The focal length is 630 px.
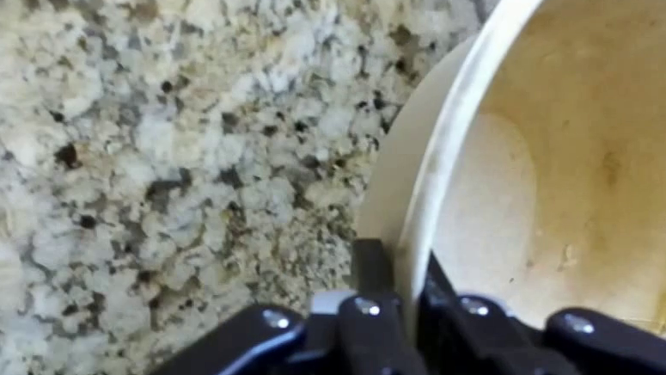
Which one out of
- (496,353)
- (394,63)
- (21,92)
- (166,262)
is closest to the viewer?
(496,353)

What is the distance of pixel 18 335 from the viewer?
0.244 meters

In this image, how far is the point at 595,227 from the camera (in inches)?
10.25

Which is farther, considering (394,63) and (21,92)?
(394,63)

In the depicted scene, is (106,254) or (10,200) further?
(106,254)

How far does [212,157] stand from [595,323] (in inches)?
7.15

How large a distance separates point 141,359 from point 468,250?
15.5cm

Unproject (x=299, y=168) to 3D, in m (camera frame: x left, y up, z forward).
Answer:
(0.016, 0.009, 0.296)

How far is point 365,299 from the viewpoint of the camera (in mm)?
128

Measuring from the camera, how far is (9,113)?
0.715 feet

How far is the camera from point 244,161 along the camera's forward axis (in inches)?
10.95

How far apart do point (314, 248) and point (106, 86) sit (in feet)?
0.433

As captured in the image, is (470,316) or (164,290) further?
(164,290)

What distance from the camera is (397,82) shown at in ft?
1.025

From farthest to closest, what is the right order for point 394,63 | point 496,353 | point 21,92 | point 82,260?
point 394,63, point 82,260, point 21,92, point 496,353

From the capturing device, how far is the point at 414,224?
0.145m

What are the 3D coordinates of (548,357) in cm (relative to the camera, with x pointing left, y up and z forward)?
(-3.5, -2.8, 10.4)

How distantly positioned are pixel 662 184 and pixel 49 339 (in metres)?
0.250

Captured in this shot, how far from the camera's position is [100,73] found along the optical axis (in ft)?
0.761

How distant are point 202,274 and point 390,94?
12.5 cm

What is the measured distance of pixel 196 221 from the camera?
27.4 cm

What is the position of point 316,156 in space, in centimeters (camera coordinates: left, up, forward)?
(0.8, 1.4, 30.0)

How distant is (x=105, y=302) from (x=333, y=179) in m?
0.121
